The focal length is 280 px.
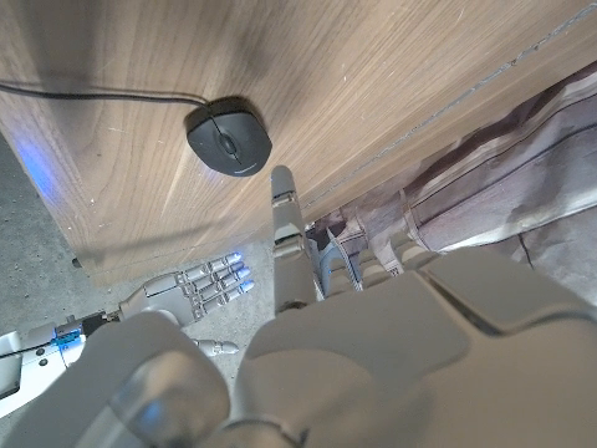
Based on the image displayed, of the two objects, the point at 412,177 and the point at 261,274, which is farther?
the point at 261,274

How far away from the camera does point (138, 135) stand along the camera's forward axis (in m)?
0.220

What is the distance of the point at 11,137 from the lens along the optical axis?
181 mm

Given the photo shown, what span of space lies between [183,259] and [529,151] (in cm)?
87.8

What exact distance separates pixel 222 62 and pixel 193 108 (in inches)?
1.78

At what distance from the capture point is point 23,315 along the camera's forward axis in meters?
0.721

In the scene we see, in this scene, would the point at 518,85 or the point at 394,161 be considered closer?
the point at 518,85

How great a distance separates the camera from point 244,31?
6.40 inches

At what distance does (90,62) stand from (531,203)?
0.695 meters

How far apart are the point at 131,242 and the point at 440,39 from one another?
1.655ft

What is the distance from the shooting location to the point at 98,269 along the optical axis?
0.586m

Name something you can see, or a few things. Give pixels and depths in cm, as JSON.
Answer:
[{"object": "mouse", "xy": [228, 136], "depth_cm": 22.0}]

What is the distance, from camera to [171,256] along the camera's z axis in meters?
0.729

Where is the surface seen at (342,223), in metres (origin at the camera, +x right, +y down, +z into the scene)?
(0.163, -0.001, 1.006)

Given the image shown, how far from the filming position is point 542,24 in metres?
0.270

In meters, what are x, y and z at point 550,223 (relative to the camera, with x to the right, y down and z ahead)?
(0.477, -0.001, 0.502)

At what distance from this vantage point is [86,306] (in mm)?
785

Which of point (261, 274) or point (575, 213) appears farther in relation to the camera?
point (261, 274)
